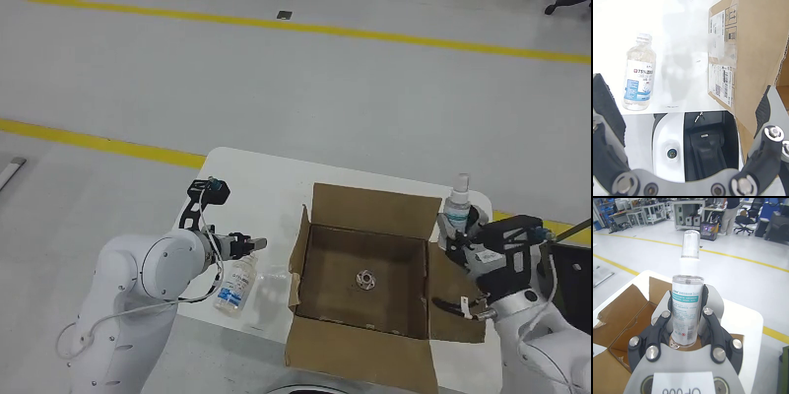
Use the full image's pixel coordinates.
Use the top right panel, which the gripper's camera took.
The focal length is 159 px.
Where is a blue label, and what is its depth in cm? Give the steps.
Location: (639, 72)
Opposite edges: (636, 101), (640, 61)
Size in the image = √((640 - 636)² + (101 - 61)²) = 40 px
Physical size ≈ 9.1 cm
Distance from the camera = focal length × physical size / size in the image = 159 × 9.1 / 40 = 36.2 cm
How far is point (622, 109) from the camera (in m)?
0.419
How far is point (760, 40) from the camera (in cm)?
19.5
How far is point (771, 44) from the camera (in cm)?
18.6
